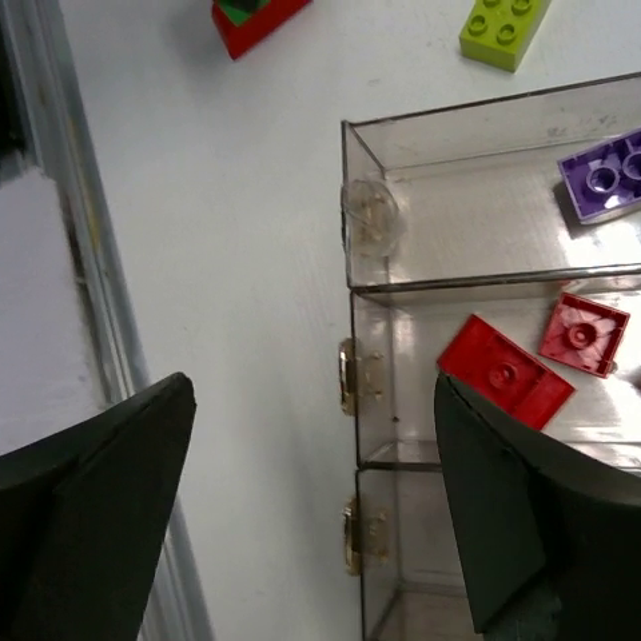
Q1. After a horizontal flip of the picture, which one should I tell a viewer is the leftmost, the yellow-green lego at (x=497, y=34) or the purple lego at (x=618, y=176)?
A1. the purple lego

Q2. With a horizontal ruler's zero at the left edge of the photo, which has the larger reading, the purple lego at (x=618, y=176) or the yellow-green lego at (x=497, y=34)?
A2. the purple lego

